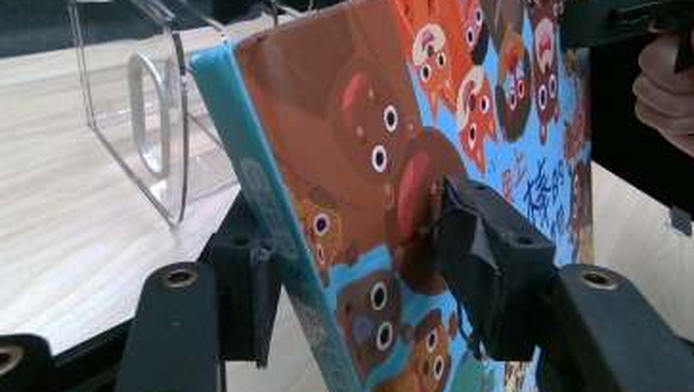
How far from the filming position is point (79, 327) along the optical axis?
0.221m

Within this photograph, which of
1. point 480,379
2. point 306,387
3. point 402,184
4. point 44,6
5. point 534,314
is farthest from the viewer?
point 44,6

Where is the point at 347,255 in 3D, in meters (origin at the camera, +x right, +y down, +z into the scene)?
(0.000, 0.012, 0.083)

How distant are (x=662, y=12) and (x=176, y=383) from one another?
0.246 meters

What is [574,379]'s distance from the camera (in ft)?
0.214

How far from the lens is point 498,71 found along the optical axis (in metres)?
0.155

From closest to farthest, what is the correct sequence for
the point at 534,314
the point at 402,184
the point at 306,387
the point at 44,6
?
the point at 534,314 < the point at 402,184 < the point at 306,387 < the point at 44,6

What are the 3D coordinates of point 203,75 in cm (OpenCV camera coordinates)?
(-2.4, -2.0, 6.7)

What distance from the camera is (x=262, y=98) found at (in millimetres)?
68

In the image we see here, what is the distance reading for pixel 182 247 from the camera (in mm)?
273

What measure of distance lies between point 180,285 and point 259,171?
0.91 inches

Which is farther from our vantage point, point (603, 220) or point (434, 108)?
point (603, 220)

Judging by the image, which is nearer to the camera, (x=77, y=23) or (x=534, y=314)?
(x=534, y=314)

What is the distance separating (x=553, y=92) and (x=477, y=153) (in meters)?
0.097

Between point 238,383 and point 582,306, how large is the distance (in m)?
0.206

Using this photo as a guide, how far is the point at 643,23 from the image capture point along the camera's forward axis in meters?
0.199

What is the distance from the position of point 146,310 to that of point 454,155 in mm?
90

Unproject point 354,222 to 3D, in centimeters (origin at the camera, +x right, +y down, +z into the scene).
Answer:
(0.1, 0.5, 8.5)

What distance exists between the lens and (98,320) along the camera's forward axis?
0.744ft

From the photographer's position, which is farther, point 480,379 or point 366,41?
point 480,379

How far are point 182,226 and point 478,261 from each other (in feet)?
0.818

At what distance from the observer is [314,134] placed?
0.076m

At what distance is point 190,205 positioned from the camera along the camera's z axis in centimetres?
29.9
